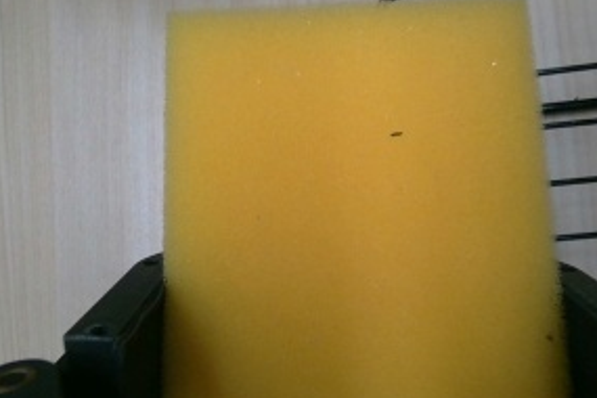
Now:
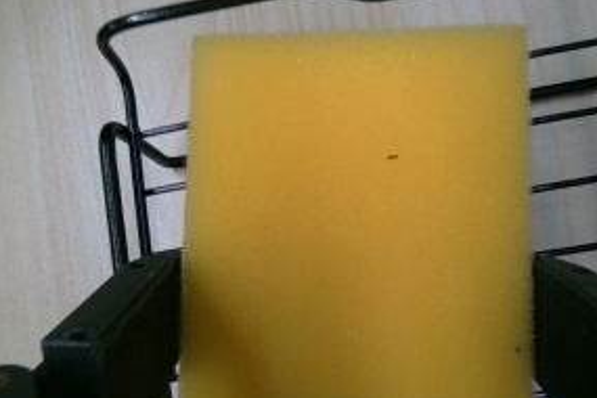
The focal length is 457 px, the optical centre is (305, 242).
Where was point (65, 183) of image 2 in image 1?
hidden
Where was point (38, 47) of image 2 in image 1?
hidden
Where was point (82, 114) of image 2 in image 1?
hidden
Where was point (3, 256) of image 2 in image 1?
hidden
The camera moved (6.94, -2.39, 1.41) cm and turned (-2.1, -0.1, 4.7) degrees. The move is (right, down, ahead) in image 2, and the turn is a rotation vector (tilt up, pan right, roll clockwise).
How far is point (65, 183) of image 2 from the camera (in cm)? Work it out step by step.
Match in image 1: hidden, so can't triangulate
Depth by eye ≈ 17.0 cm
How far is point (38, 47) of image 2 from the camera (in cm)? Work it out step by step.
Match in image 1: hidden, so can't triangulate
Depth by eye ≈ 17.5 cm
